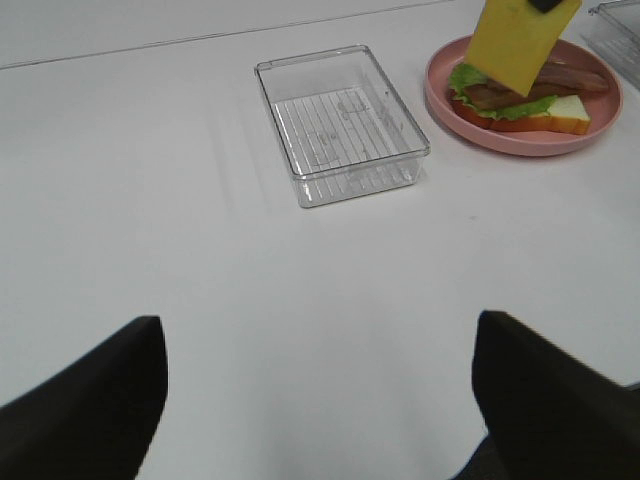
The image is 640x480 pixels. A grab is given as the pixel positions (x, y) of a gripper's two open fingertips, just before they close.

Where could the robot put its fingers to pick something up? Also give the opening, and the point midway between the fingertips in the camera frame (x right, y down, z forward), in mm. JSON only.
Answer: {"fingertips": [[262, 128], [282, 125]], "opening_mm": 21, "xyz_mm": [-49, -97, 529]}

